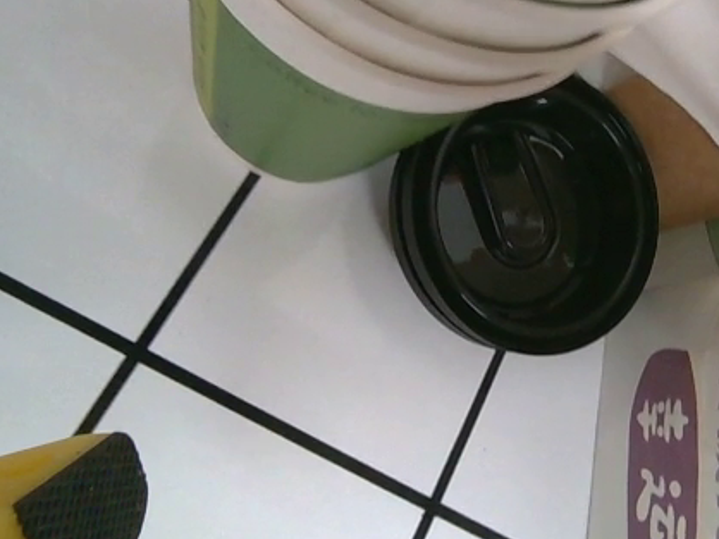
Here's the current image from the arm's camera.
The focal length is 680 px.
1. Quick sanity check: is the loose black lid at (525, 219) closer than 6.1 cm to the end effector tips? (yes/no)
No
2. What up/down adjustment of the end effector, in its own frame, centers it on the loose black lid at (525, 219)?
Down: 2.8 cm
